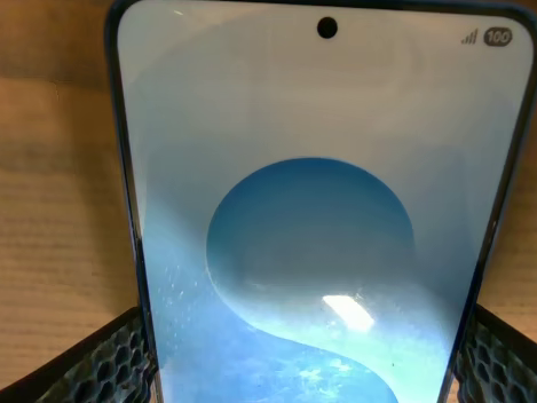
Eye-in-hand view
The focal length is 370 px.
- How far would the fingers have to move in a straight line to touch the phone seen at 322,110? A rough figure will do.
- 6 cm away.
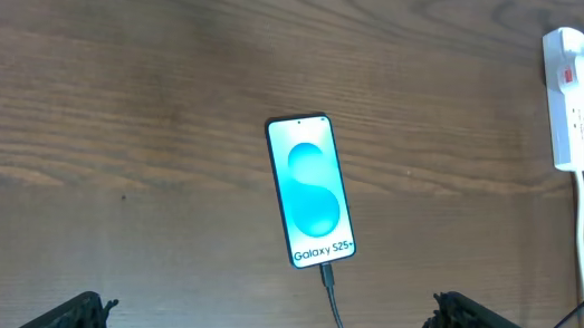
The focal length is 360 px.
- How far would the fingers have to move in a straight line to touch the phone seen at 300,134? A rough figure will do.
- 31 cm away.
